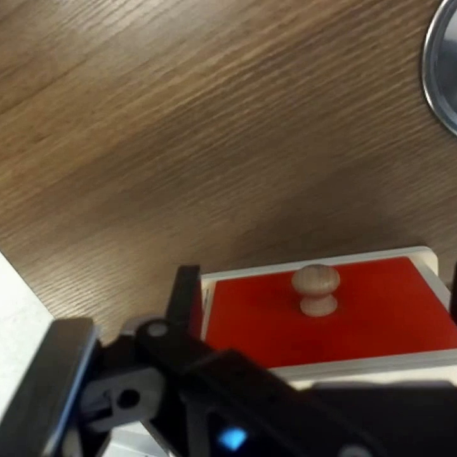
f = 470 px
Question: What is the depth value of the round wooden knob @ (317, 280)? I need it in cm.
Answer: Approximately 22.3 centimeters.

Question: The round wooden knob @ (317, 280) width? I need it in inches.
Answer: 0.8 inches wide.

